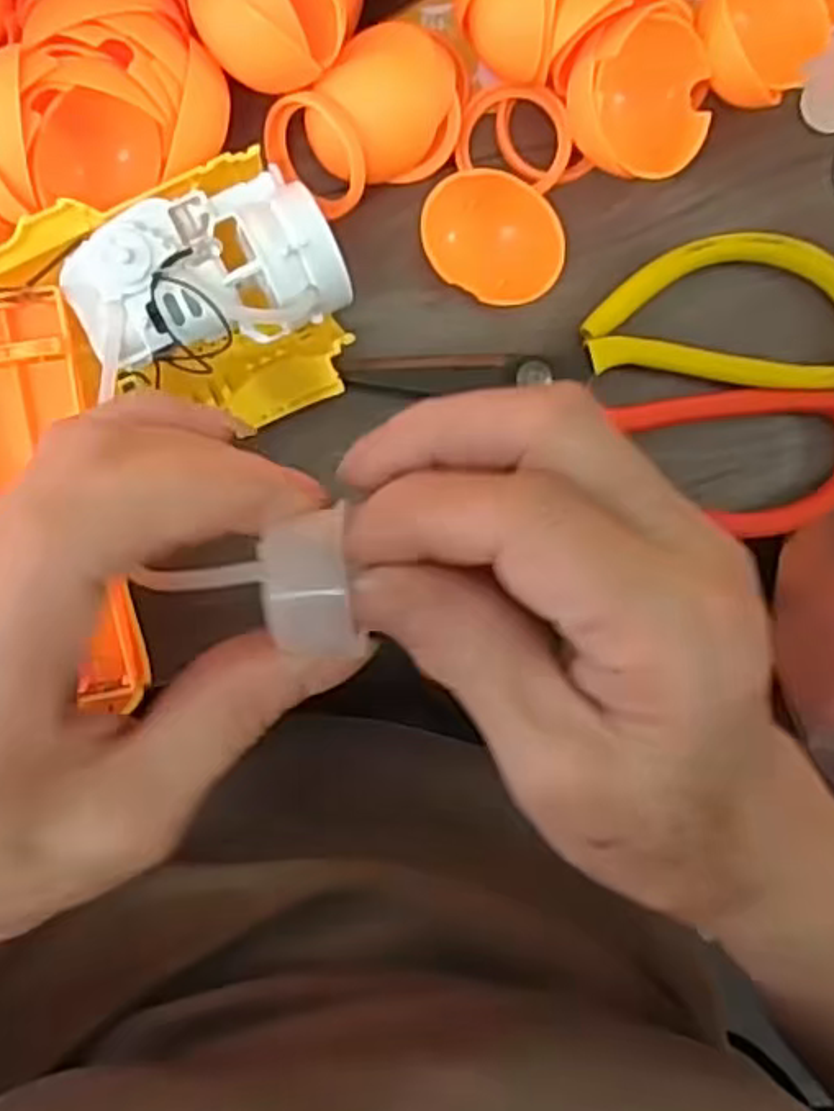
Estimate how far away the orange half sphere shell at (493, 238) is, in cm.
28.4
